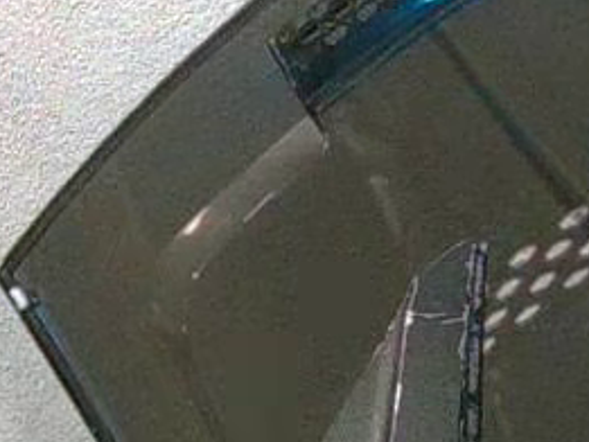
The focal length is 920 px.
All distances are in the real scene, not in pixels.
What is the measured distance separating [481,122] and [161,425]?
0.556 ft

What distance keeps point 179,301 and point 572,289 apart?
0.152 meters

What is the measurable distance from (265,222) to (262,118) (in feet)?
0.135

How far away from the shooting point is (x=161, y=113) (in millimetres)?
383

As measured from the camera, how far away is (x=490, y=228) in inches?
13.00

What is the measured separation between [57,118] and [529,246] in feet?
1.204

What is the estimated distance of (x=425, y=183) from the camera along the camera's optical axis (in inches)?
13.44

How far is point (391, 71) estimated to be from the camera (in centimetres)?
35.0

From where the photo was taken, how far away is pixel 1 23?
2.000 ft

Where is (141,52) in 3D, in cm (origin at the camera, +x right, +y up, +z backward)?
(-9.5, 10.6, -58.6)

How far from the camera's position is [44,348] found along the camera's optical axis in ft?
1.283

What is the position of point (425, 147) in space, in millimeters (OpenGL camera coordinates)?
(49, 28, -343)

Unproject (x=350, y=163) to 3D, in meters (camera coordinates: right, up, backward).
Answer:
(0.021, 0.023, -0.352)

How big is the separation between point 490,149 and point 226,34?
12.0 centimetres

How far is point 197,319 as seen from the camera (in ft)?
1.213

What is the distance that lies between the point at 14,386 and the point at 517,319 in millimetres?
367

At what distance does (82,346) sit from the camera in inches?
15.16

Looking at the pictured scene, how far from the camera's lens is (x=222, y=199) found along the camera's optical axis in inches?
14.57
